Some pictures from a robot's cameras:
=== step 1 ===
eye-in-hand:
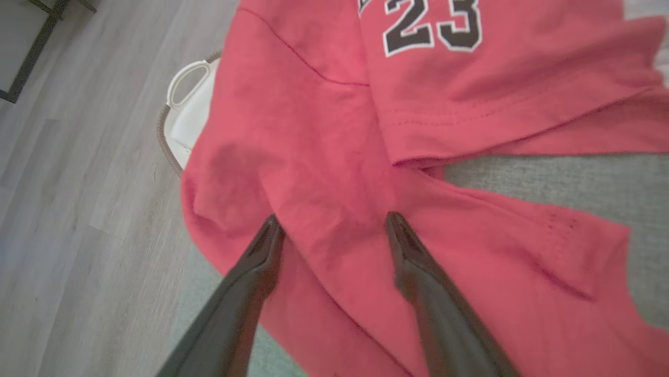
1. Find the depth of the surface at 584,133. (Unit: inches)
3.4 inches.
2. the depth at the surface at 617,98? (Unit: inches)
3.1 inches.
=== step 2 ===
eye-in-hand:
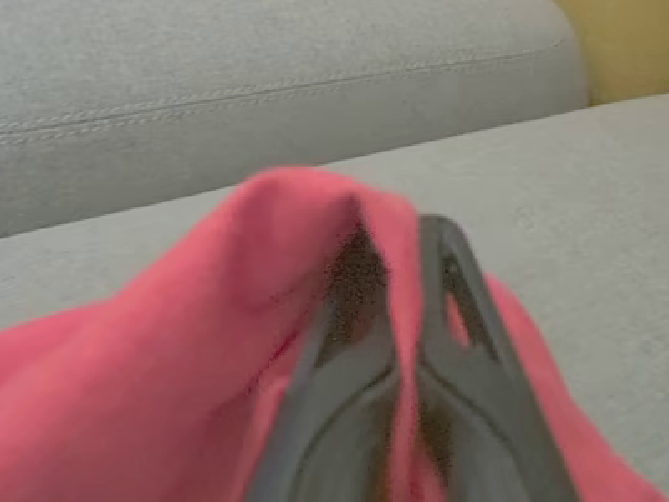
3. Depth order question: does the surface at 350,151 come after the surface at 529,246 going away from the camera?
Yes.
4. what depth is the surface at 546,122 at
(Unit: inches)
18.7 inches.
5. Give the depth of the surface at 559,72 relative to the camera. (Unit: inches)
24.7 inches.
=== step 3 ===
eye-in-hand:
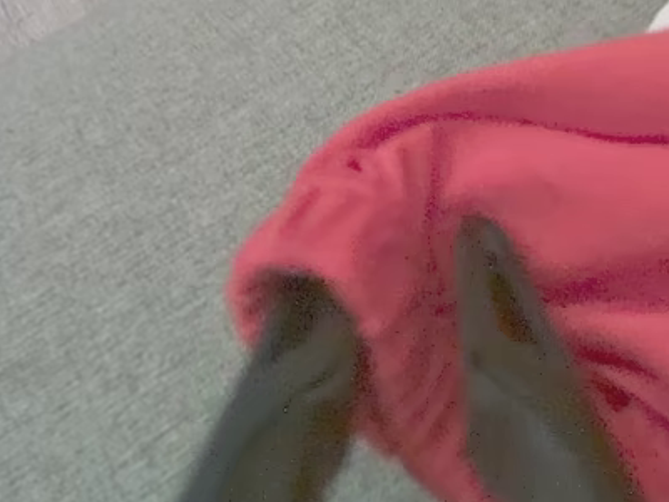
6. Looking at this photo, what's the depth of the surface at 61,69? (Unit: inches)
8.0 inches.
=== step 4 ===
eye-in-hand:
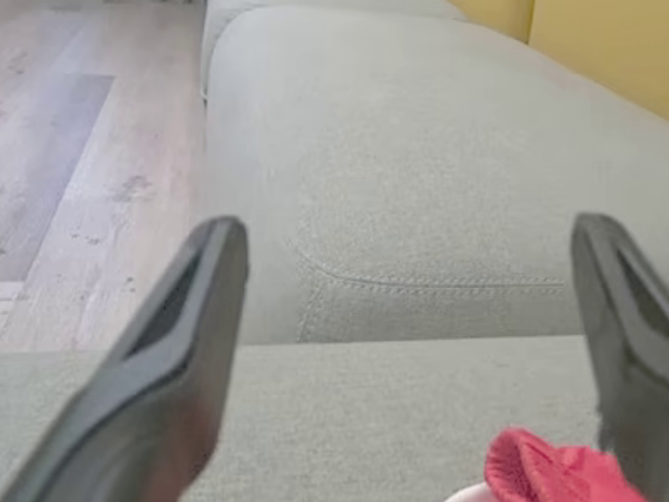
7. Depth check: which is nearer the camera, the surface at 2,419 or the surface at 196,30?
The surface at 2,419.
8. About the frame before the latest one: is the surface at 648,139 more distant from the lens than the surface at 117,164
No.
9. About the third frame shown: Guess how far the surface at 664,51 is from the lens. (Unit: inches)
3.5 inches.
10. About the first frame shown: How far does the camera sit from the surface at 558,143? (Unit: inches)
3.5 inches.
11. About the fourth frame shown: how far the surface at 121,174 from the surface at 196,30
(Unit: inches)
58.5 inches.
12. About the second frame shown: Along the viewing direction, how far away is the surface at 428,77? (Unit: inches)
21.6 inches.
